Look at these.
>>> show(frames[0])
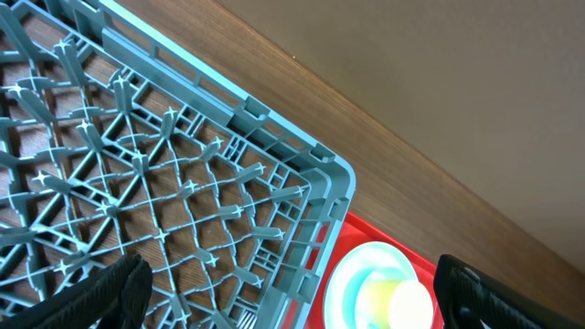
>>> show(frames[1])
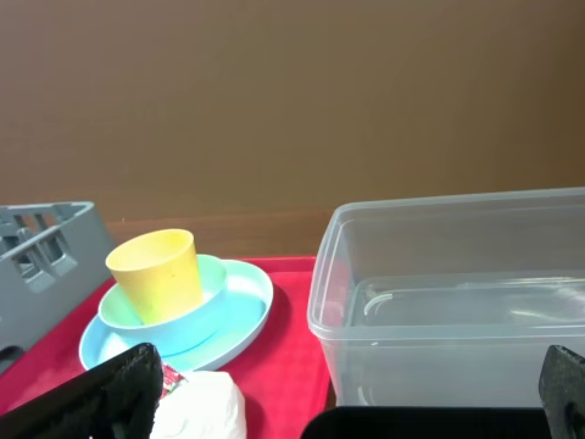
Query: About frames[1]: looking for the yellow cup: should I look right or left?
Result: Left
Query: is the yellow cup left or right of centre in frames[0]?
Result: Right
